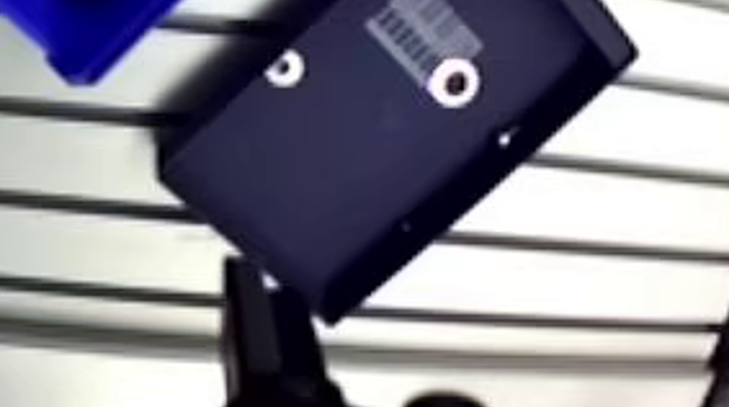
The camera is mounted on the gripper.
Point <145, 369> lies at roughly 52 centimetres from the camera.
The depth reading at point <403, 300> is 54 centimetres.
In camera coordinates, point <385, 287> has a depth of 50 centimetres.
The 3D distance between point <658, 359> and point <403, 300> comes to 18 centimetres.
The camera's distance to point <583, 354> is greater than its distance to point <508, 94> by 10 centimetres.
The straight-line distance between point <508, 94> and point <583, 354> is 19 centimetres.
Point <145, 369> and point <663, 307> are 31 centimetres apart.
